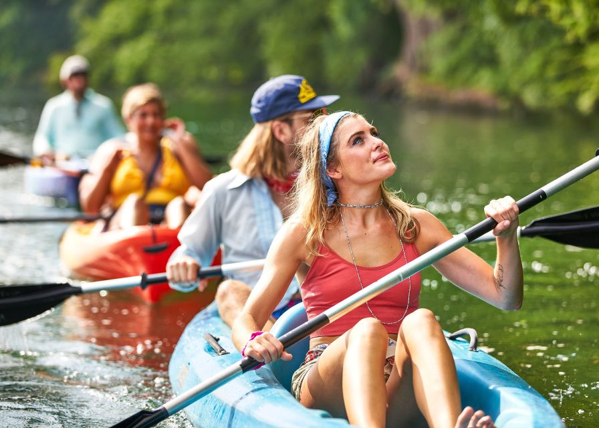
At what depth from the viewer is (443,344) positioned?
535cm

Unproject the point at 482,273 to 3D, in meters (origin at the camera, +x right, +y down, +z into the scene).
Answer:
(0.61, 0.20, 6.06)

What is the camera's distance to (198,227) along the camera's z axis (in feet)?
25.4

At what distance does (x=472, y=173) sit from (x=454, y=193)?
2907mm

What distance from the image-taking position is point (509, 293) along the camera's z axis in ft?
19.4

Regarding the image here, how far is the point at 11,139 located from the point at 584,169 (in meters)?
24.8

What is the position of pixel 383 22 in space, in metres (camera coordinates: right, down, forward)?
(2.26, -5.15, 49.11)

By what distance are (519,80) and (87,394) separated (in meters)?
25.3

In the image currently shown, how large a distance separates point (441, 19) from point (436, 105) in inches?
79.7

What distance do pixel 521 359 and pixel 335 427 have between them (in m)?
3.81

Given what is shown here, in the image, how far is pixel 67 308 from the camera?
11026 millimetres

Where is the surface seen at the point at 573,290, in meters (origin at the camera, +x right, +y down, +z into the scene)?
(1.66, 0.46, 11.04)

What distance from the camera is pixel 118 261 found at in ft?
35.7

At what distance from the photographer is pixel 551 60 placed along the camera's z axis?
30767 millimetres

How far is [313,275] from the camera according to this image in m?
5.99

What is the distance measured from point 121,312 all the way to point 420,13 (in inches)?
1068

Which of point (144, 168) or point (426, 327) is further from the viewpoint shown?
point (144, 168)

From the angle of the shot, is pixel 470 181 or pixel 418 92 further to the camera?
pixel 418 92

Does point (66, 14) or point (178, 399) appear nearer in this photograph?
point (178, 399)

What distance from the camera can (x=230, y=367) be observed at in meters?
5.67

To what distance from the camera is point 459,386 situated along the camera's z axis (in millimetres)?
5895

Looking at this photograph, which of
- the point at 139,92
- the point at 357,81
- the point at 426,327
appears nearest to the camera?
the point at 426,327

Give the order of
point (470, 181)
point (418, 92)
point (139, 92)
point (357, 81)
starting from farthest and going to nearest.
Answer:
point (357, 81) > point (418, 92) > point (470, 181) > point (139, 92)
